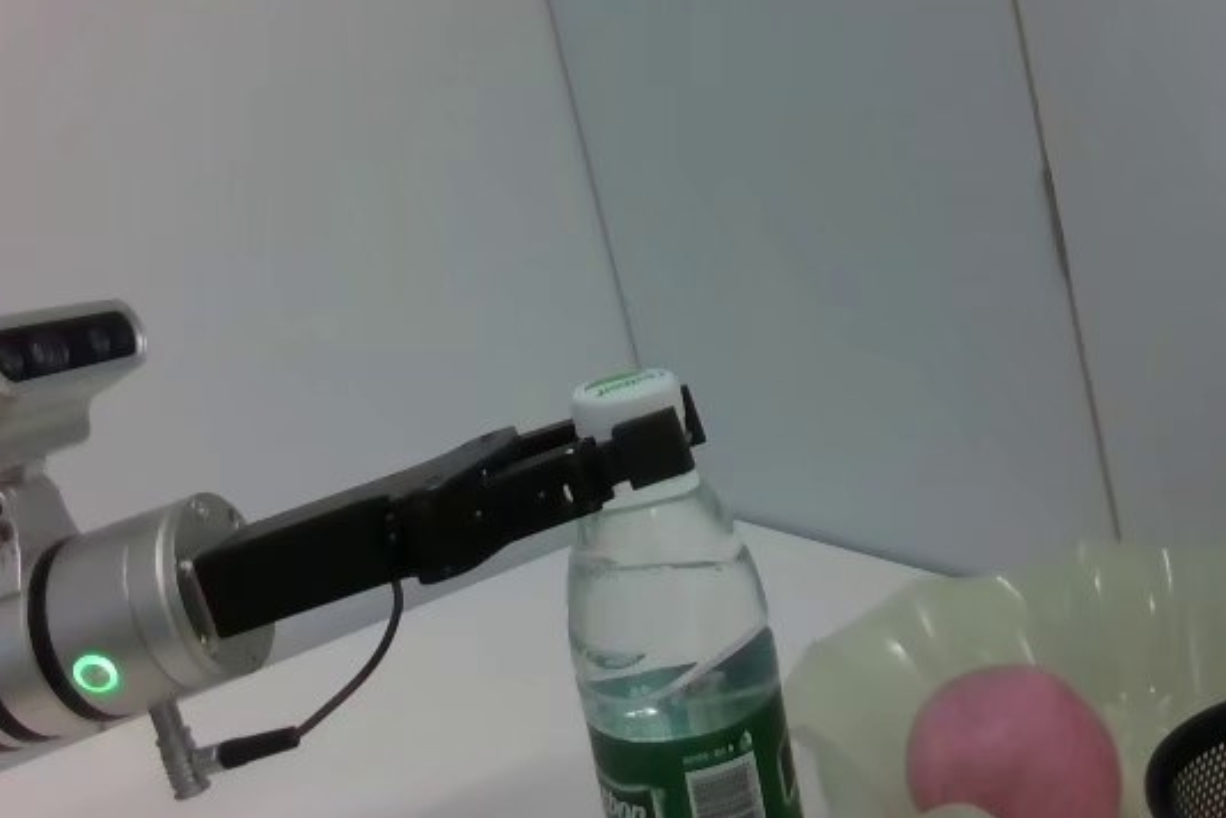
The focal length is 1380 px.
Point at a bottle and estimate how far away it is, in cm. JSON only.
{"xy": [665, 601], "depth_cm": 39.5}
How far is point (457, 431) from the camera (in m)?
0.889
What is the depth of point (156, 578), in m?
0.394
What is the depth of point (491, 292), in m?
0.901
